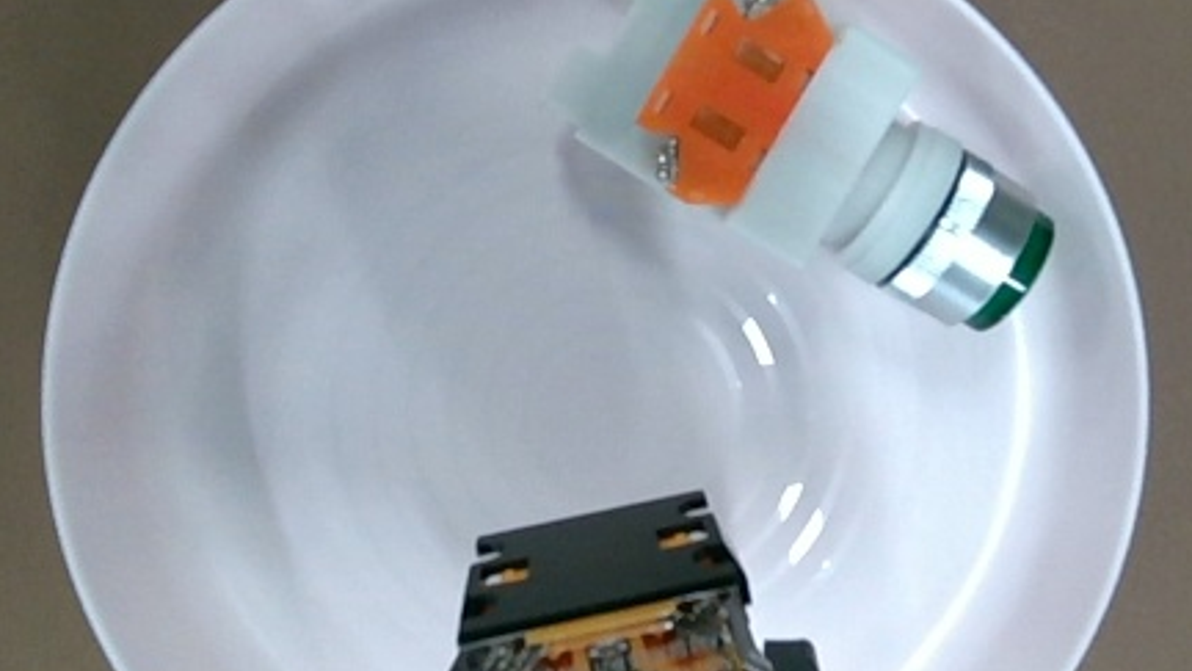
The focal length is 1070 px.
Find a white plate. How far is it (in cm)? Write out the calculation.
Pixel: (373, 324)
Edges: (45, 357), (1137, 318)
Apparent size = sqrt((1137 - 45)^2 + (357 - 318)^2) = 1093 px
True size: about 18.1 cm
Depth = focal length * true size / apparent size = 1070 * 18.1 / 1093 = 17.7 cm
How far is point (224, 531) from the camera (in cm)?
19.0
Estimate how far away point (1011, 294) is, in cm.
17.1
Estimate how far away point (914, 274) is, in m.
0.172
